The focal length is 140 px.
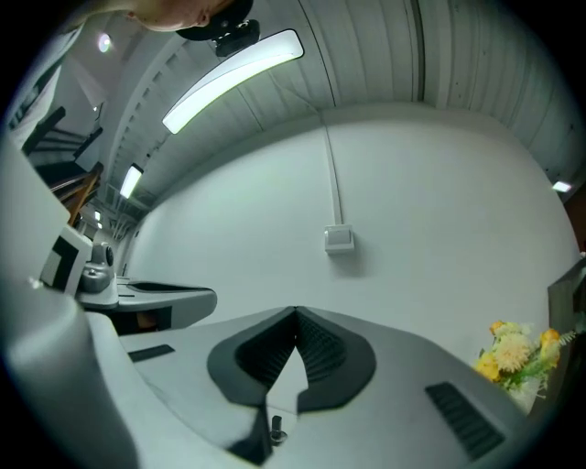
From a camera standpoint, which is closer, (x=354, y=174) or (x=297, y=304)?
(x=297, y=304)

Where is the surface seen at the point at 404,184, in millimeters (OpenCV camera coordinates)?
(420, -202, 432)

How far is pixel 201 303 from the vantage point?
0.394ft

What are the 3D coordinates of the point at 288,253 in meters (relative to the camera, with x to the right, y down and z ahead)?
(-0.020, 0.058, 0.490)

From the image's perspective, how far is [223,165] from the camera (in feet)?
3.60

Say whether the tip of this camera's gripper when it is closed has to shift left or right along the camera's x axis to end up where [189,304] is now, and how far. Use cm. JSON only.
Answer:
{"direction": "left", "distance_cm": 9.3}

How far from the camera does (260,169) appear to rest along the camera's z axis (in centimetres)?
80.4

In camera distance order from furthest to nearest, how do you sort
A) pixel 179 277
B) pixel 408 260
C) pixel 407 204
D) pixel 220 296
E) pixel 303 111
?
pixel 303 111 → pixel 179 277 → pixel 220 296 → pixel 407 204 → pixel 408 260

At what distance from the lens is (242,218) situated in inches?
26.21

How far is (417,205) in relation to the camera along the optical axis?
0.39m

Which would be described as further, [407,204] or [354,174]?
[354,174]

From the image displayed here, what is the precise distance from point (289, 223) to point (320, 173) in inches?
11.06

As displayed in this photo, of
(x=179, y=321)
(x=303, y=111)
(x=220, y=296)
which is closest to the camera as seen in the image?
(x=179, y=321)

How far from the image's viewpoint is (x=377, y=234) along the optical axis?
40.3cm

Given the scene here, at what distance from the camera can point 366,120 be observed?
68.0cm

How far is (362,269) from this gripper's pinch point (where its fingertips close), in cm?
34.5

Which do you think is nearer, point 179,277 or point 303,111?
point 179,277

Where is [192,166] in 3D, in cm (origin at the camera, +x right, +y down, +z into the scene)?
(-140.1, -97.5, 153.2)

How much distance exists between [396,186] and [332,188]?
253 millimetres

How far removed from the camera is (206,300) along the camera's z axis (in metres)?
0.13

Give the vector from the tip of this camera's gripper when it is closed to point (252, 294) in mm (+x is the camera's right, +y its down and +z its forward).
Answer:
(-148, 157, 367)

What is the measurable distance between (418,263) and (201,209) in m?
1.23

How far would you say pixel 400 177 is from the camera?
1.472 ft

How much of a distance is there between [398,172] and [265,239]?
2.019 ft

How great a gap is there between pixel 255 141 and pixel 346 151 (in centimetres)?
88.7

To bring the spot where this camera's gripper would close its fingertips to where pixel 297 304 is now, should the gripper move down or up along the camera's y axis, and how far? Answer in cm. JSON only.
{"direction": "down", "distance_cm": 15.6}

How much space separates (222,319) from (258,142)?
4.187 ft
